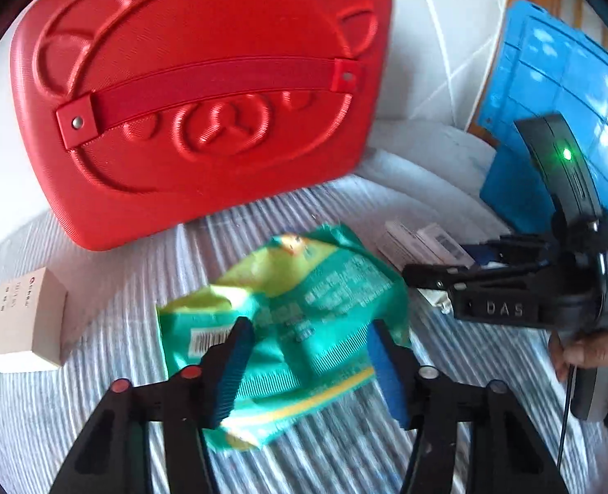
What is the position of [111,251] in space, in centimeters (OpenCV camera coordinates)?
(-20.0, 0.1, 20.6)

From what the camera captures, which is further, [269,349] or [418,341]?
[418,341]

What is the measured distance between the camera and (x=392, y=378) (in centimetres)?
8.2

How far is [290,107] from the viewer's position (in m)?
0.159

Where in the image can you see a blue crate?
(544, 84)

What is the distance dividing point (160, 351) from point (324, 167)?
20.2 cm

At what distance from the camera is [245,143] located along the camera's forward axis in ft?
0.531

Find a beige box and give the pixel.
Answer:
[24, 318]

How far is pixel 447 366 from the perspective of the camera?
0.164 metres

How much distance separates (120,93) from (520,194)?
15.52 inches

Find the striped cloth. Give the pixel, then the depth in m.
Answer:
(341, 465), 0.115 m

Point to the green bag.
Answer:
[291,310]

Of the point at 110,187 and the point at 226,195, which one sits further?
the point at 226,195

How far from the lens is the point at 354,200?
281 mm

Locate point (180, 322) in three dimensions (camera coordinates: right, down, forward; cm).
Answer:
(-7.7, 4.6, 13.9)

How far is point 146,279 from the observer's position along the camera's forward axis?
191mm

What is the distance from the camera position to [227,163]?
0.166m

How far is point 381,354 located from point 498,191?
306 millimetres

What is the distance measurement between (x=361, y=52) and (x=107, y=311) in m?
0.296

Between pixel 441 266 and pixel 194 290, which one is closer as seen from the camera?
pixel 441 266

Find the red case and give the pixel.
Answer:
[201, 117]

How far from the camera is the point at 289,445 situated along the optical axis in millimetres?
123
